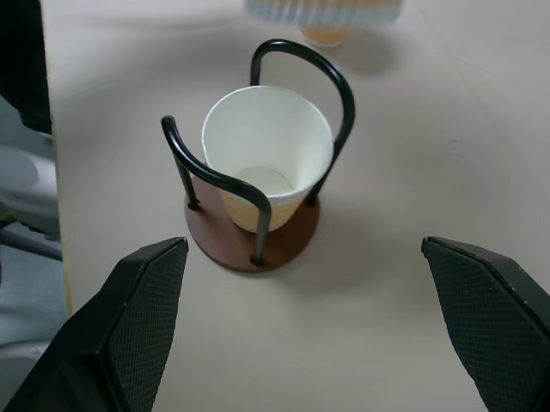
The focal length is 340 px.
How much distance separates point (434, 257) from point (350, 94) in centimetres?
10.3

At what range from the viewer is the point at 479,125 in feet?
1.06

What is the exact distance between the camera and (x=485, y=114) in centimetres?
32.7

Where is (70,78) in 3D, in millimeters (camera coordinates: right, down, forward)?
(-179, -116, 300)

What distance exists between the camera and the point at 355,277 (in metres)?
0.25

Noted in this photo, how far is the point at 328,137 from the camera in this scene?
0.19m

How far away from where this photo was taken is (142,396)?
0.07m

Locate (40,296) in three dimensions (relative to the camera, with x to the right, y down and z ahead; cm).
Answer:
(-62.7, 24.4, 91.4)

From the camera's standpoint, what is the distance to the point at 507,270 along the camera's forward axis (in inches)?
2.87

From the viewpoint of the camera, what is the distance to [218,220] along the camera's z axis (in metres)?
0.26

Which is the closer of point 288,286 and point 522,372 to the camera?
point 522,372

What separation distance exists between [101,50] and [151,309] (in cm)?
32.5

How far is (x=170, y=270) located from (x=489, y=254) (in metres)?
0.08

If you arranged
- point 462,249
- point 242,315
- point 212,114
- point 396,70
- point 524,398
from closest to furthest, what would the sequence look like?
1. point 524,398
2. point 462,249
3. point 212,114
4. point 242,315
5. point 396,70

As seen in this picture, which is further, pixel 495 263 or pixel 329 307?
pixel 329 307

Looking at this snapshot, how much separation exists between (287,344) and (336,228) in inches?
3.66

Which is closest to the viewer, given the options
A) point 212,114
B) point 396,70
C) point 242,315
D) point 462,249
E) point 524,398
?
point 524,398

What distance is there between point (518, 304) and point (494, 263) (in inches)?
0.44

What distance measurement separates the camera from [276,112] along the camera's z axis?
20.9cm

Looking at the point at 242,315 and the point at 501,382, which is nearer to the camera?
the point at 501,382

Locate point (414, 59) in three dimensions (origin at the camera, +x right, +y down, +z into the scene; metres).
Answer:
(0.149, -0.153, 0.347)

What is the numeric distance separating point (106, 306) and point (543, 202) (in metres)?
0.36

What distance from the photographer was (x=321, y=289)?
0.804ft
